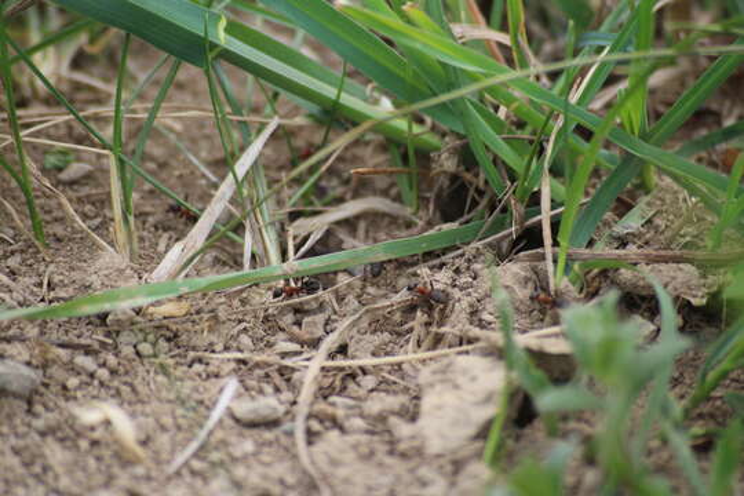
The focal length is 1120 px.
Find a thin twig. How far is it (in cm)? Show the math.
Pixel: (207, 425)
Edges: (171, 474), (237, 380)
Apparent size = sqrt((237 - 171)^2 + (474 - 380)^2) = 115 px
True size ≈ 1.5 cm
Distance from the camera = focal length * true size / apparent size = 1120 * 1.5 / 115 = 14.6 cm
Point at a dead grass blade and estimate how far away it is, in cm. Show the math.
Pixel: (210, 214)
Edges: (159, 281), (277, 119)
Apparent size = sqrt((277 - 159)^2 + (281 - 119)^2) = 200 px
True size ≈ 3.1 cm
Distance from the camera = focal length * true size / apparent size = 1120 * 3.1 / 200 = 17.4 cm
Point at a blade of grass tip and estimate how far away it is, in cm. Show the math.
Pixel: (95, 132)
Edges: (7, 39), (239, 240)
Apparent size = sqrt((239 - 7)^2 + (240 - 39)^2) = 307 px
True size ≈ 4.8 cm
Distance from the camera = focal length * true size / apparent size = 1120 * 4.8 / 307 = 17.5 cm
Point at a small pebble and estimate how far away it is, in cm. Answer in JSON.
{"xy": [256, 411], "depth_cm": 14.8}
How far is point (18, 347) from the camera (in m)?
0.154
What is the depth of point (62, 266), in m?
0.171
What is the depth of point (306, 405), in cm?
15.0
